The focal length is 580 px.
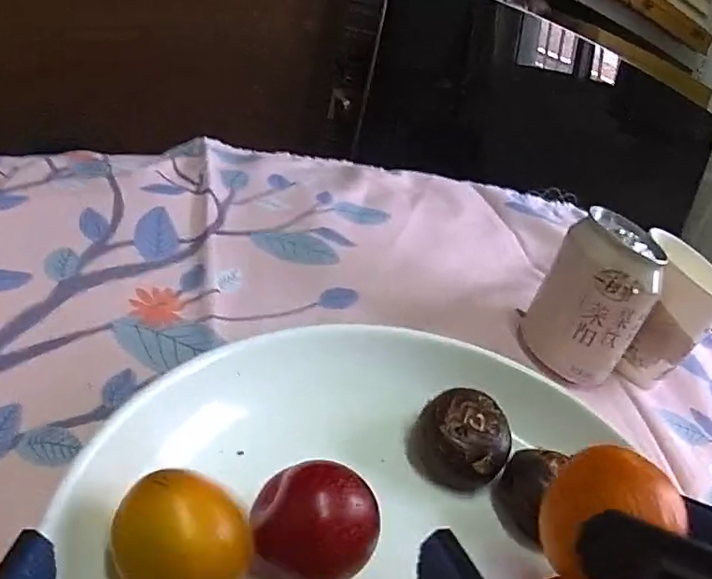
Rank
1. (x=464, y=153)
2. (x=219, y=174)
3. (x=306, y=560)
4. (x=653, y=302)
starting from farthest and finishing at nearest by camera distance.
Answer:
(x=464, y=153)
(x=219, y=174)
(x=653, y=302)
(x=306, y=560)

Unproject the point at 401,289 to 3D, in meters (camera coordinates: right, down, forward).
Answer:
(0.027, 0.000, 0.340)

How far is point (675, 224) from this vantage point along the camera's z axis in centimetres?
136.8

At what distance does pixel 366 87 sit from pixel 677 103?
31.72 inches

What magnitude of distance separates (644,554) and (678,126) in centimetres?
141.0

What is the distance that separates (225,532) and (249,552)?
1.2 centimetres

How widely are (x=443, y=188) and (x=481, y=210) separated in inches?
1.51

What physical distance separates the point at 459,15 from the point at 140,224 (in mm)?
818

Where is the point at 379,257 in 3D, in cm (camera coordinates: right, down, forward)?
(1.5, -2.0, 36.3)

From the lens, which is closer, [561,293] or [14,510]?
[14,510]

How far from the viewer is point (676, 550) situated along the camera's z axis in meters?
0.11

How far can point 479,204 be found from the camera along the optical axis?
0.50 metres

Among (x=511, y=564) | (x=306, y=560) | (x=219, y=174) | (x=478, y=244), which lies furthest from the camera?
(x=478, y=244)

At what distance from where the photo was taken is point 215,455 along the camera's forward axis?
184 mm

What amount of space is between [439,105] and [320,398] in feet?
2.88

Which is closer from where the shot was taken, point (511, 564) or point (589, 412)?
point (511, 564)

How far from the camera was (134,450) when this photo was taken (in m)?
0.16

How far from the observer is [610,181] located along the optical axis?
48.59 inches

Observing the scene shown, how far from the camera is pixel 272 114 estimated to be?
0.99 metres

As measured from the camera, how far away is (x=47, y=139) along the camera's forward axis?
2.741 feet

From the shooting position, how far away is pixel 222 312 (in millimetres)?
269

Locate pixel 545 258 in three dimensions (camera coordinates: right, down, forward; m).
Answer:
(0.156, -0.029, 0.457)

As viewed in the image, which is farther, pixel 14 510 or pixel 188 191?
pixel 188 191
